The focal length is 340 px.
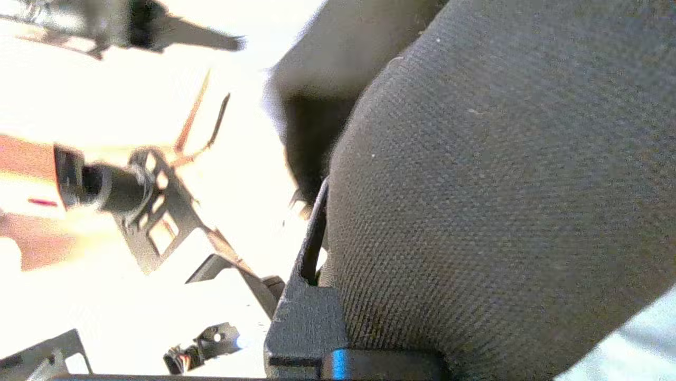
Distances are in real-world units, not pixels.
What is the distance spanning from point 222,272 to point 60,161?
0.282 m

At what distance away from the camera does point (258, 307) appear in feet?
1.660

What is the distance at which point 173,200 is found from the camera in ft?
2.006

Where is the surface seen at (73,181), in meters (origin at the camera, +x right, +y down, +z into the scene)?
(-0.399, -0.016, 0.505)

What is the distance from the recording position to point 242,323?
1.594 feet

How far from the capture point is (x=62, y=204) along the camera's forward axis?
1.623ft

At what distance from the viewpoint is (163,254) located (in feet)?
1.920

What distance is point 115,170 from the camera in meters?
0.574

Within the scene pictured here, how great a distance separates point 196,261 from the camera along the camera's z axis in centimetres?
55.3

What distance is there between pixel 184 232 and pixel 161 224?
0.059 metres

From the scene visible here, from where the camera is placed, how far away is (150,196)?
2.055ft

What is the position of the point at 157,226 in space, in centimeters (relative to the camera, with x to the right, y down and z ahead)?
(-32.7, 6.2, 61.0)
